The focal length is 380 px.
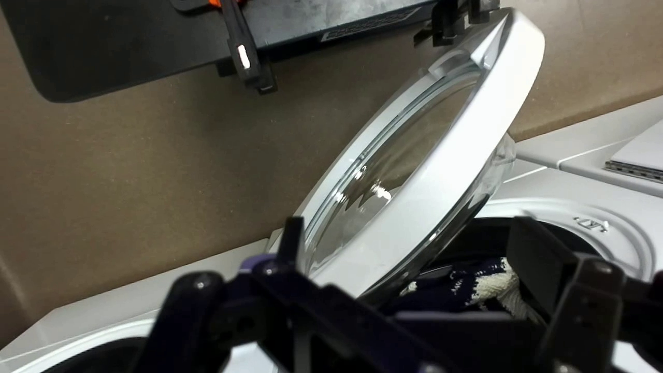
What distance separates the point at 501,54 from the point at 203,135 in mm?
833

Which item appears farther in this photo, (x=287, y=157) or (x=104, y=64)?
(x=287, y=157)

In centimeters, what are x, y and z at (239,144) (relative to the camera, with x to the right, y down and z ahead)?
(-25.9, -11.8, 103.2)

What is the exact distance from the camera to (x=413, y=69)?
1.024 metres

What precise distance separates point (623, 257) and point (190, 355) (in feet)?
1.890

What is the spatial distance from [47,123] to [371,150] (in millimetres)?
861

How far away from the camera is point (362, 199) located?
744 millimetres

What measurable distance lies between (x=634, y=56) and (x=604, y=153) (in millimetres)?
559

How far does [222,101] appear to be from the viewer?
100.3cm

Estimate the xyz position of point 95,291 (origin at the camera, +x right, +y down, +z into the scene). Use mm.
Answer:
(-694, 298, 1099)

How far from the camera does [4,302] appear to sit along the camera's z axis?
105.2 centimetres

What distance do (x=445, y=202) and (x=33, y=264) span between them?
1217mm

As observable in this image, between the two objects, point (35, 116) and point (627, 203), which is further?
point (35, 116)

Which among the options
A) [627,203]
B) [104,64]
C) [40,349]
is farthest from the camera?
[40,349]

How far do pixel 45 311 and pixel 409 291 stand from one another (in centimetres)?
104.8

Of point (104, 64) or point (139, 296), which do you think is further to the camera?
point (139, 296)

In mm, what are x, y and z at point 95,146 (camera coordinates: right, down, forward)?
(-636, -111, 1010)

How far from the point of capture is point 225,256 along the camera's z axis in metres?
1.058

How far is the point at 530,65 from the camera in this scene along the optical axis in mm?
361

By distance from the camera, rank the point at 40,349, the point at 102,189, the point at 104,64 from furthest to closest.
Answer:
the point at 102,189 → the point at 40,349 → the point at 104,64

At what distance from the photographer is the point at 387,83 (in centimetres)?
102.5

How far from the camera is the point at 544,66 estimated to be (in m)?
1.118

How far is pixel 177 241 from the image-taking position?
3.558 ft
